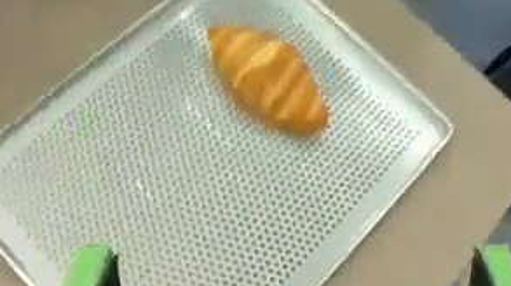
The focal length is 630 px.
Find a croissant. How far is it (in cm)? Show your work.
Position in the image: (260, 67)
Edges: (235, 26), (305, 135)
Size in the image = sqrt((305 - 235)^2 + (135 - 26)^2) = 130 px
True size ≈ 12.4 cm
Depth = focal length * true size / size in the image = 630 * 12.4 / 130 = 60.1 cm
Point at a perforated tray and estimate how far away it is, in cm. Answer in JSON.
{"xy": [229, 215], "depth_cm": 56.7}
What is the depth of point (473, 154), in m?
0.644
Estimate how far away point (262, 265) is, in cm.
55.2
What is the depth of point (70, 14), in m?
0.617
